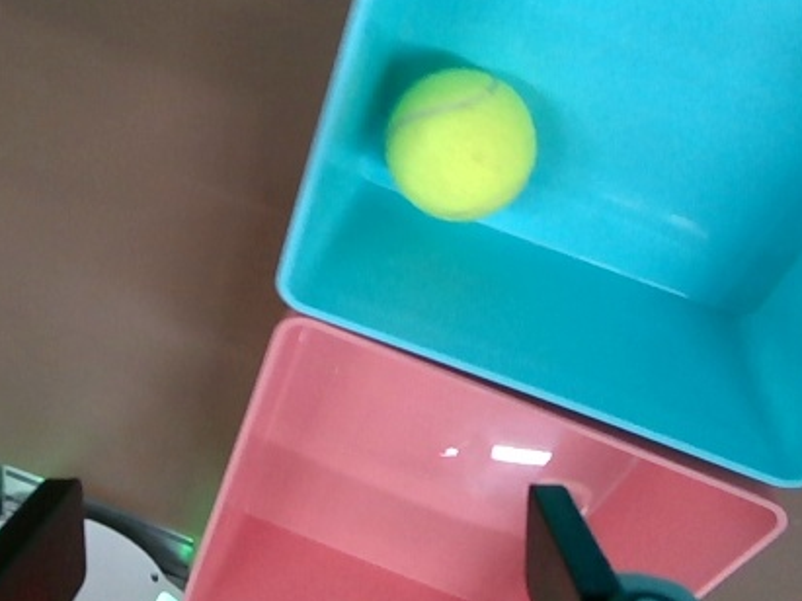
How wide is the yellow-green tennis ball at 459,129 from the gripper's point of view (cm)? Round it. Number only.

6

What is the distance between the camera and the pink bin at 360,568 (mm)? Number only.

574

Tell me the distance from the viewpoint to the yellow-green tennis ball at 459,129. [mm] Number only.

306

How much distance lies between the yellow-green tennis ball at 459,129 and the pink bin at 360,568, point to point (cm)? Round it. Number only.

41

